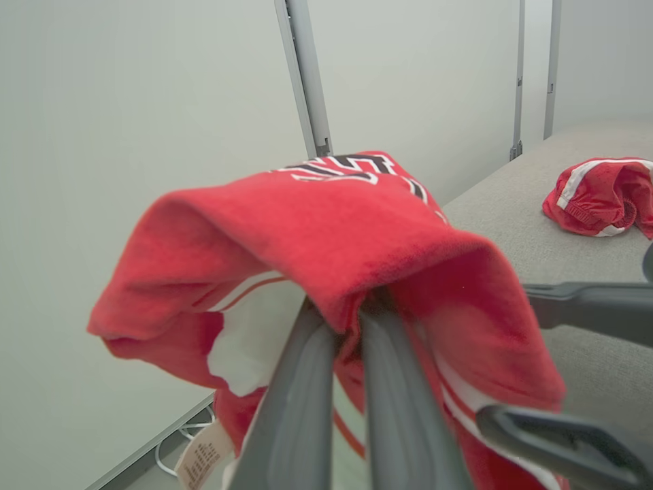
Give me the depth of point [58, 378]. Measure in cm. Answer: Approx. 55.1 centimetres.
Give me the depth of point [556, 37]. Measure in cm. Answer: Approx. 117.3 centimetres.
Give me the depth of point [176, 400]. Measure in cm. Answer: Approx. 69.3 centimetres.
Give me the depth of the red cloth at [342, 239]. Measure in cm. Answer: Approx. 7.6 centimetres.
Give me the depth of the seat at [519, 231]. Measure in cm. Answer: Approx. 50.3 centimetres.
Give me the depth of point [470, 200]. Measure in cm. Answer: Approx. 66.1 centimetres.
